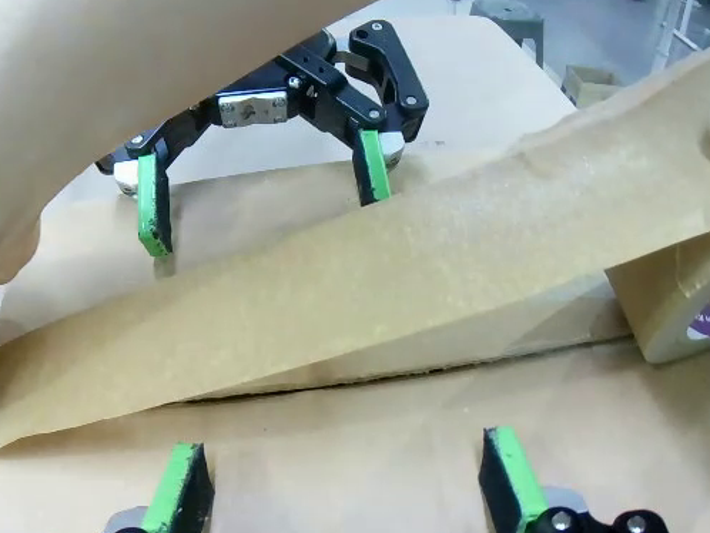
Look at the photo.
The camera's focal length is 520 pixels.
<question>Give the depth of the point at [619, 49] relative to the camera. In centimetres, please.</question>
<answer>217.1 centimetres</answer>
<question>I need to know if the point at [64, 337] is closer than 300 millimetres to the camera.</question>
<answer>Yep</answer>
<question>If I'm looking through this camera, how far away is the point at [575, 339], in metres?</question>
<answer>0.184 metres</answer>
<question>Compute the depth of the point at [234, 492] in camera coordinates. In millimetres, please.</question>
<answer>142 millimetres</answer>
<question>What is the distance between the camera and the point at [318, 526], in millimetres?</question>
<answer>125 millimetres</answer>
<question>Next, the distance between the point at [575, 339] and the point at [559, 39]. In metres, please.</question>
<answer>2.464 metres</answer>
